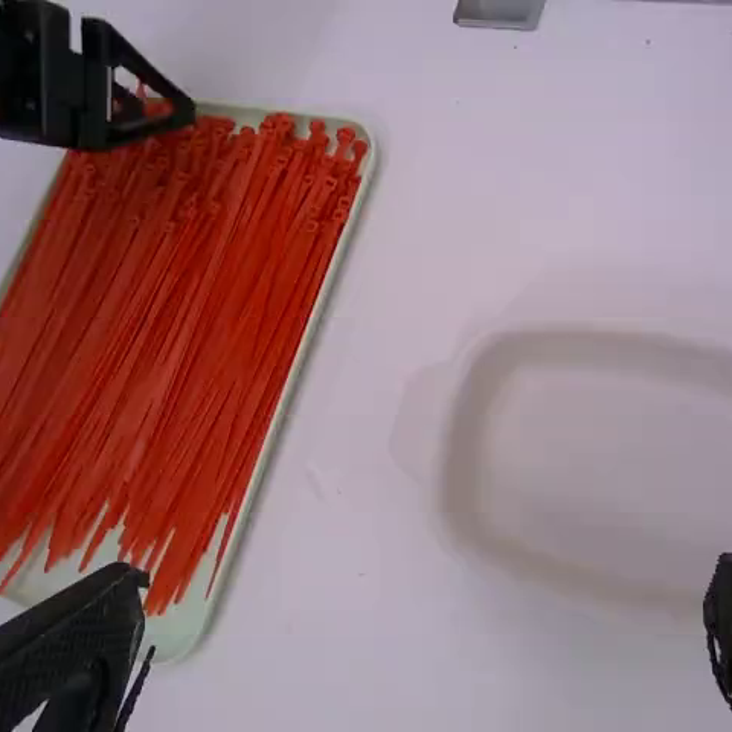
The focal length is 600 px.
> Gripper needs to go left or right to reach the container at (462, 458)? Format: JSON
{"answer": "right"}
> Teleop check — nudging the hand 40 cm forward, would it still be short of the container at (462, 458)? Format: JSON
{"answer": false}
